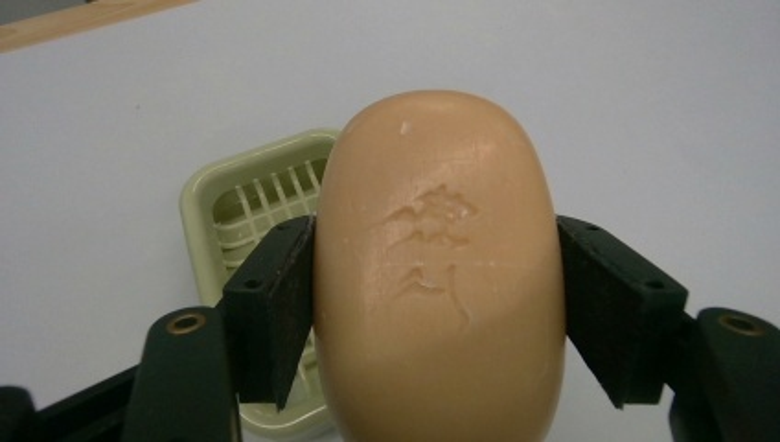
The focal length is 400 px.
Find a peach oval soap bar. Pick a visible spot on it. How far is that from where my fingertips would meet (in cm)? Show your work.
Where the fingertips would meet: pixel (424, 247), depth ≈ 11.4 cm
Peach oval soap bar: pixel (440, 332), depth ≈ 7.4 cm
Ahead = object depth - fingertip depth = 7.4 - 11.4 = -4.0 cm
Right of the fingertips ≈ 0.0 cm
Down from the fingertips ≈ 1.3 cm
Straight-line distance = sqrt(ahead^2 + right^2 + down^2) = sqrt((-4.0)^2 + 0.0^2 + 1.3^2) = 4.2 cm
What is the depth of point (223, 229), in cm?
18.4
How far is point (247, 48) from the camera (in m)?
0.269
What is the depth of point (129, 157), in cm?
22.4
